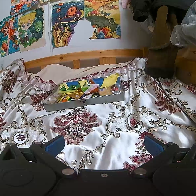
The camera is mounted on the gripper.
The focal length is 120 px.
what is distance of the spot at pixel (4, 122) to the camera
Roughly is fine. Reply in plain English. Close to 40 centimetres.
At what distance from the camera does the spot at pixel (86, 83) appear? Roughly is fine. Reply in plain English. Around 71 centimetres.
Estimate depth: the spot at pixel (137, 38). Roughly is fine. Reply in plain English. Somewhere near 84 centimetres.
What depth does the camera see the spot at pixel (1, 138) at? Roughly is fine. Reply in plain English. 31 centimetres or so.
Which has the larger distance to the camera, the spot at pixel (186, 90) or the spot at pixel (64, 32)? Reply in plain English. The spot at pixel (64, 32) is further away.
